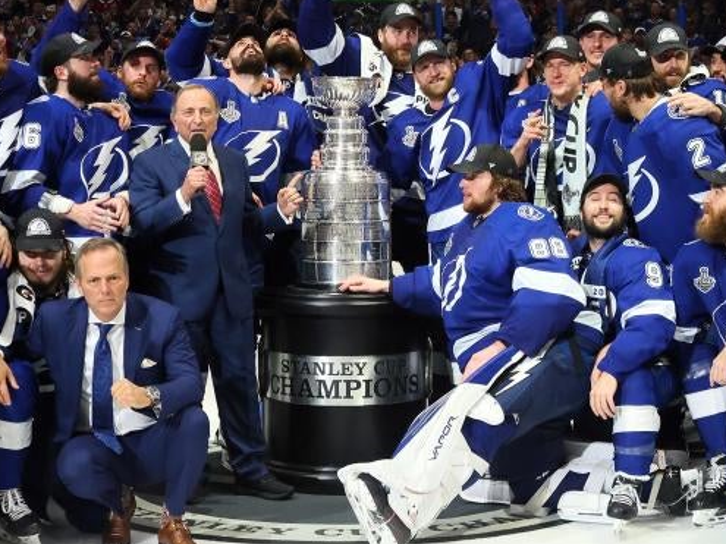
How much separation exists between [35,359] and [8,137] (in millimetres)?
967

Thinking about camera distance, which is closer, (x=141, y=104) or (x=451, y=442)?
(x=451, y=442)

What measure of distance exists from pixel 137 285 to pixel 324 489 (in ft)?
3.58

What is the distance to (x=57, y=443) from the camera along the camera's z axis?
617cm

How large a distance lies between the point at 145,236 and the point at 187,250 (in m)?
0.16

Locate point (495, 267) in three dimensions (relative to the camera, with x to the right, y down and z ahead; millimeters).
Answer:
(485, -16, 6471)

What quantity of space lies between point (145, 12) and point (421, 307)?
8.95 m

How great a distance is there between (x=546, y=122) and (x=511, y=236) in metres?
1.20

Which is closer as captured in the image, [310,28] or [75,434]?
[75,434]

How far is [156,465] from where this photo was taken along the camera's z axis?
6.06 metres

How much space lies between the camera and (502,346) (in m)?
6.36

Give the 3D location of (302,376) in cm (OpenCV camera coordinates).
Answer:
(-23, 41, 694)

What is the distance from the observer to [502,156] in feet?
21.8

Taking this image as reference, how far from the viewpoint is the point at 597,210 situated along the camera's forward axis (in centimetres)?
674

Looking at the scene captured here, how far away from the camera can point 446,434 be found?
6.13 m

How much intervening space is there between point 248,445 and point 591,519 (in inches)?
54.3

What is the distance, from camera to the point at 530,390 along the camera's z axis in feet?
20.9

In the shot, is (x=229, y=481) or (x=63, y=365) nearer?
(x=63, y=365)

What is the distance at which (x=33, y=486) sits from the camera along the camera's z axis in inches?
251

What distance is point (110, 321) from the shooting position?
20.0 feet

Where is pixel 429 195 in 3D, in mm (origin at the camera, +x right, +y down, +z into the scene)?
(291, -336, 7765)
